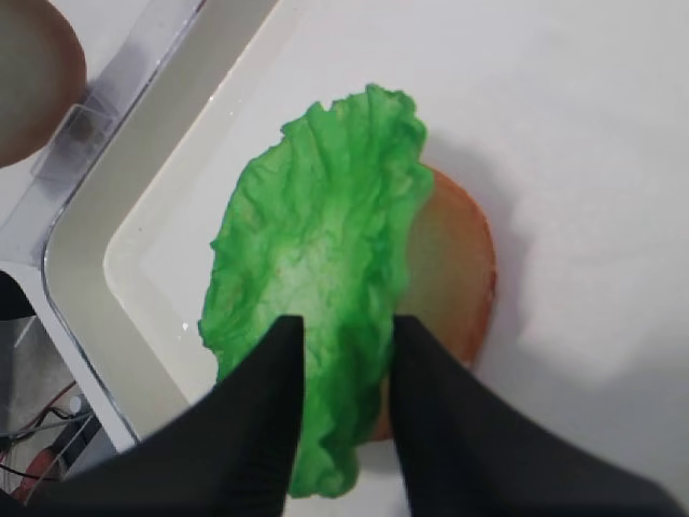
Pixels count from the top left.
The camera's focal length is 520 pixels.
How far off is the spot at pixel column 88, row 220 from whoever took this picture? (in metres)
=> About 0.244 metres.
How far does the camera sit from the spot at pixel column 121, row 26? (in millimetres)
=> That's 281 millimetres.
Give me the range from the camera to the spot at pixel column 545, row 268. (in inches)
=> I'd estimate 6.6 inches.
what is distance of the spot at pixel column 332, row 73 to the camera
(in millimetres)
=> 216 millimetres or so.
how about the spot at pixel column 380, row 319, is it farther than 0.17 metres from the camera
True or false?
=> false
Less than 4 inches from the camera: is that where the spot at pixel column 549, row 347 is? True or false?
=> false
